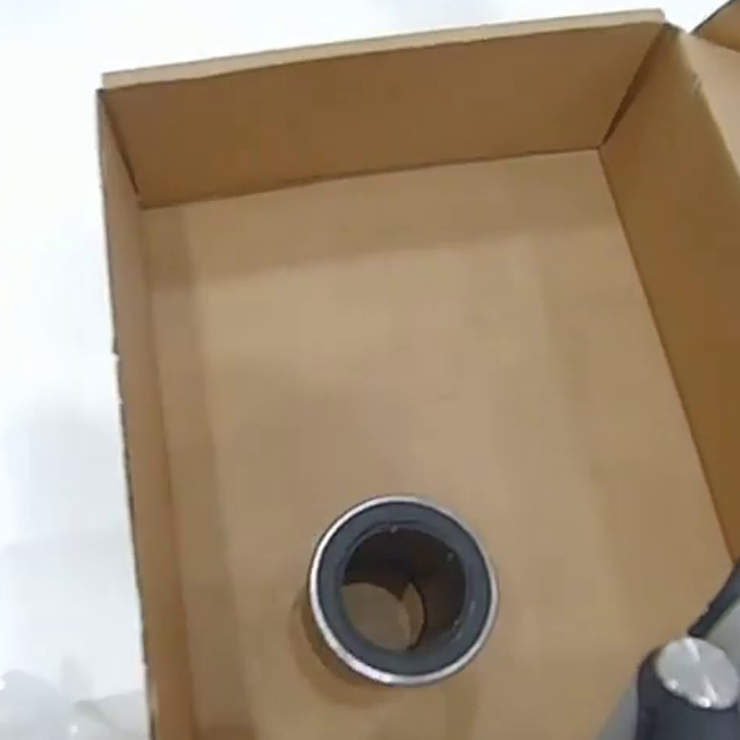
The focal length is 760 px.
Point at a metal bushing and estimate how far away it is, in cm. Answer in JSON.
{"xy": [403, 557], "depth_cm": 22.7}
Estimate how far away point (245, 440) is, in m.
0.283
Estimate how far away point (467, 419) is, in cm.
28.5
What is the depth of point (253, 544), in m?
0.271
